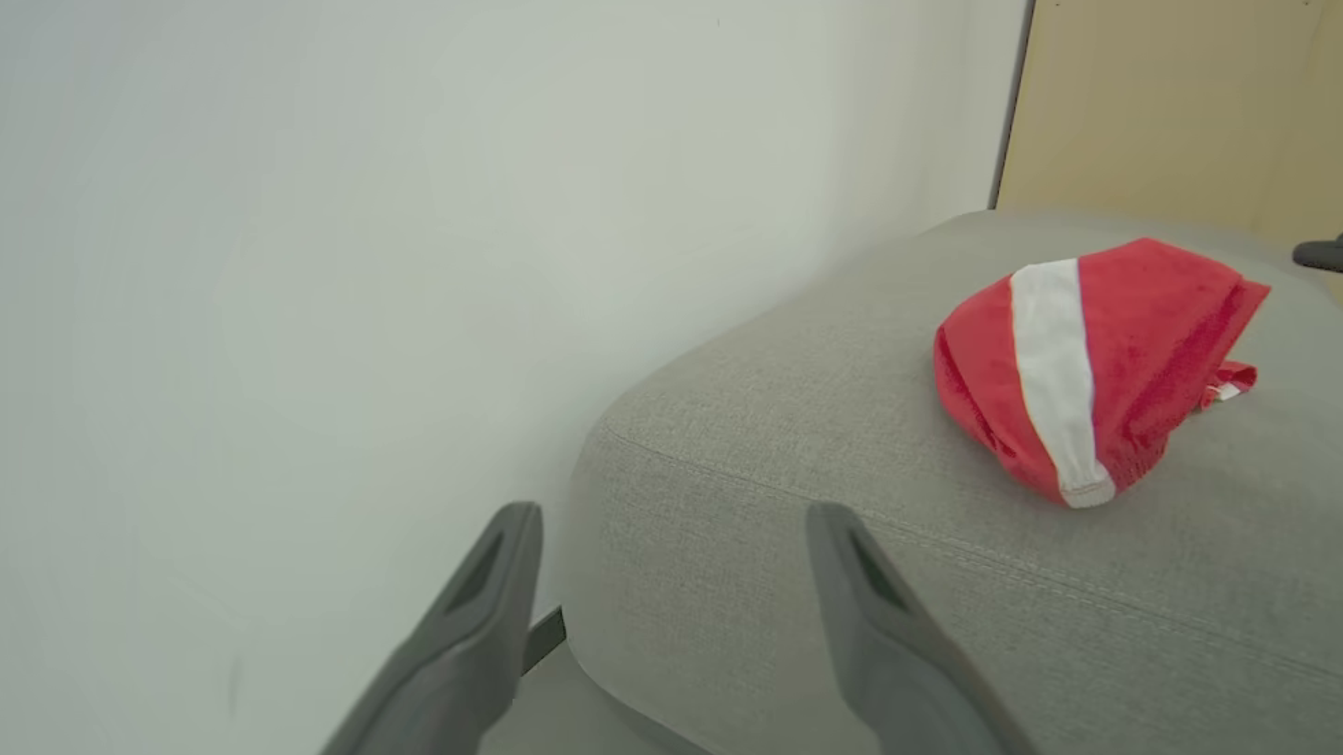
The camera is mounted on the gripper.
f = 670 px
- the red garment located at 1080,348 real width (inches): 5.2
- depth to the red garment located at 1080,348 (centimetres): 31.5
